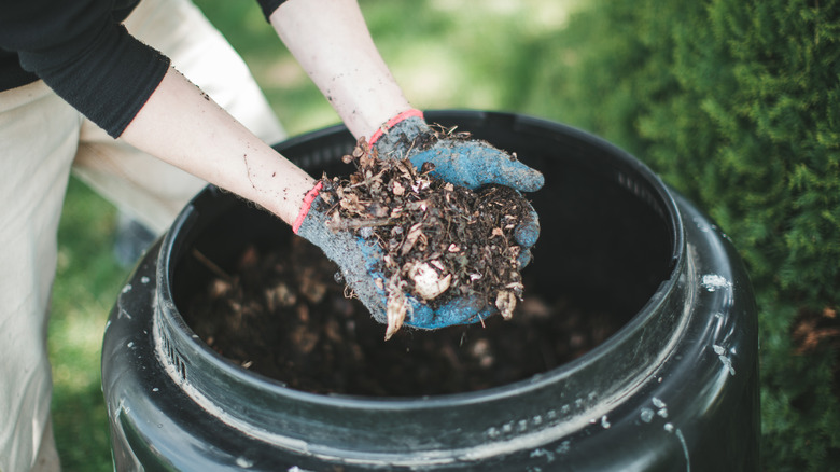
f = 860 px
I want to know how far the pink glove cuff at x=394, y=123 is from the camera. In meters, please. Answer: It's roughly 1.014 meters from the lens.
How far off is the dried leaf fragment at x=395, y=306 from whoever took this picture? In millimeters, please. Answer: Roughly 858 millimeters.
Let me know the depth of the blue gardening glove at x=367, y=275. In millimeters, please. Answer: The depth is 892 millimeters.
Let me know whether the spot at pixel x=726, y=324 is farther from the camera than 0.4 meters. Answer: Yes
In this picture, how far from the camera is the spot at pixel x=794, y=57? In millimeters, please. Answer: Approximately 1103 millimeters.
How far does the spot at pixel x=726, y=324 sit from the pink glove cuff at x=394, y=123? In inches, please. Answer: About 16.9 inches apart.
